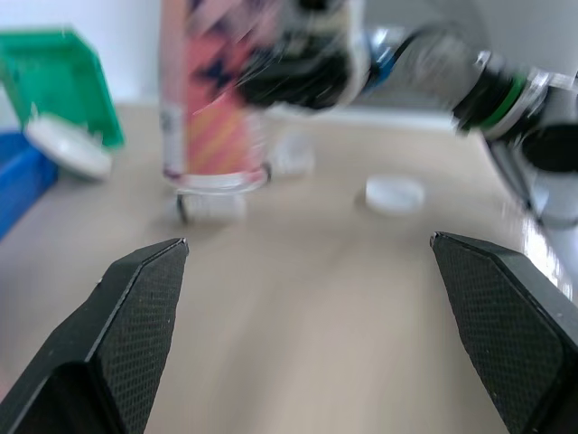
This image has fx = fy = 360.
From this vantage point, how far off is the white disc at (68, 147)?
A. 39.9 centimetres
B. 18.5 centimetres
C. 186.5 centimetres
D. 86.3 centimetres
A
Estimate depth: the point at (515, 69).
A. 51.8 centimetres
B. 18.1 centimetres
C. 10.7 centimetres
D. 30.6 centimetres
D
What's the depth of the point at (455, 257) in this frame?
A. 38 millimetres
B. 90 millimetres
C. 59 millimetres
B
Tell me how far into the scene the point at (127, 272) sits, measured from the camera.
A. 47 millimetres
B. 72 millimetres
B
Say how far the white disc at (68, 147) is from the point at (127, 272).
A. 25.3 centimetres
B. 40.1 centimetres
B
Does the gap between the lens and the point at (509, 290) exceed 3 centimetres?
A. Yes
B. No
A
